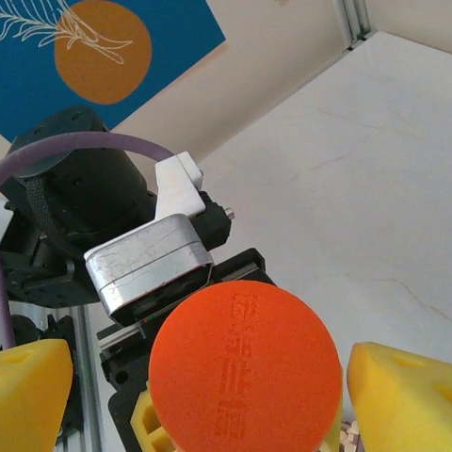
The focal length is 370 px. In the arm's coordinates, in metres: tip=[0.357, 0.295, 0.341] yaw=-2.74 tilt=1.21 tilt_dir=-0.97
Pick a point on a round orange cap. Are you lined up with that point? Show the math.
Round orange cap: at (244, 373)
Spot straight below the gripper: (209, 358)
Offset right in the picture: about 0.010 m
Offset up in the picture: about -0.005 m
Picture right, in the arm's axes = (cos(yaw), sin(yaw)) = (cos(-2.74), sin(-2.74)) = (-0.920, -0.391)
Picture up, in the arm's axes = (-sin(yaw), cos(yaw)) = (0.391, -0.920)
Move = offset right * picture right + offset up * picture up = 0.010 * (-0.920, -0.391) + (-0.005) * (0.391, -0.920) = (-0.011, 0.001) m
Goal = tip + move = (0.357, 0.295) + (-0.011, 0.001) = (0.346, 0.296) m
Distance to move = sqrt((-0.011)^2 + 0.001^2) = 0.011 m
Lined up (within 0.02 m)? 0.011 < 0.02, so yes
